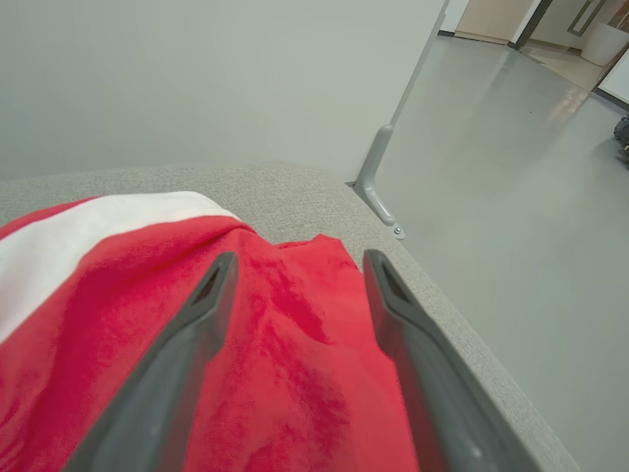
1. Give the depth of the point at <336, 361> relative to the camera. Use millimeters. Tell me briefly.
Maybe 154 millimeters.
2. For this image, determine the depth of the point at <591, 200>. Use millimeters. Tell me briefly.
Looks like 1622 millimeters.
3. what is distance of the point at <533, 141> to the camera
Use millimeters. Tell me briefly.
Approximately 1931 millimeters.
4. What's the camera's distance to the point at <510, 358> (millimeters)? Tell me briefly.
809 millimeters.
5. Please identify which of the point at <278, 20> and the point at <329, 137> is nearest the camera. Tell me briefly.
The point at <278, 20>.
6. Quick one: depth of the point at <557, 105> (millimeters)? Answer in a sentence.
Its depth is about 2518 millimeters.
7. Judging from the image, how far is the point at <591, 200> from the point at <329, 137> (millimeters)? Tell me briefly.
Roughly 1600 millimeters.
